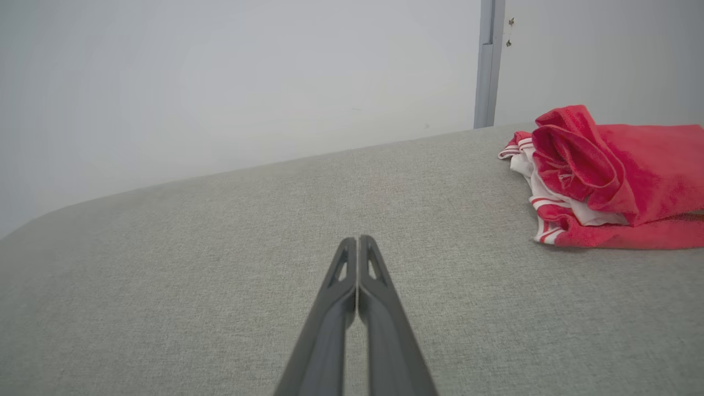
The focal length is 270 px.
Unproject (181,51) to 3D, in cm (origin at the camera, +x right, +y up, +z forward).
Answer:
(-33.7, 28.6, 52.6)

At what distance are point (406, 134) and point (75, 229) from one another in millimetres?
636

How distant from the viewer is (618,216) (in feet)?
0.66

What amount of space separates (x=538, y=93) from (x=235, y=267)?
30.52 inches

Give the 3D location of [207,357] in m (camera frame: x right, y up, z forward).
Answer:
(-0.104, -0.116, 0.191)

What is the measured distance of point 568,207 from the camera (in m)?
0.22

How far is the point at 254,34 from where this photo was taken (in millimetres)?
518

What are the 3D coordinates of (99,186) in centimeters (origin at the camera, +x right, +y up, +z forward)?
(-62.7, 2.4, 65.5)

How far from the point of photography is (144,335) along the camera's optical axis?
21.4 centimetres

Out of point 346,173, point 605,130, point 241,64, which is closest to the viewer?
point 605,130

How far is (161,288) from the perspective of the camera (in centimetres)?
24.9

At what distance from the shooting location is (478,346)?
0.543 ft

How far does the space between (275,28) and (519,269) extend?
0.56 meters

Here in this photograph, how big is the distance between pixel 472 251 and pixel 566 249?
2.74 inches

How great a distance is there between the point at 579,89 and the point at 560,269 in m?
0.70

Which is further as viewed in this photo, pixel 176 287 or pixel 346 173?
pixel 346 173

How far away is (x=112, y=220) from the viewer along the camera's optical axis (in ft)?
1.25

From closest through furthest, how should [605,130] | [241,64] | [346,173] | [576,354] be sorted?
[576,354] → [605,130] → [346,173] → [241,64]

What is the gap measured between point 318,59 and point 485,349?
566 millimetres

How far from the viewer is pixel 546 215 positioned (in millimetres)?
217

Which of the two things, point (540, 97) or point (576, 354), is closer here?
point (576, 354)

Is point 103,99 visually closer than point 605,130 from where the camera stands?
No

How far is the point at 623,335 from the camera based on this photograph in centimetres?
15.3
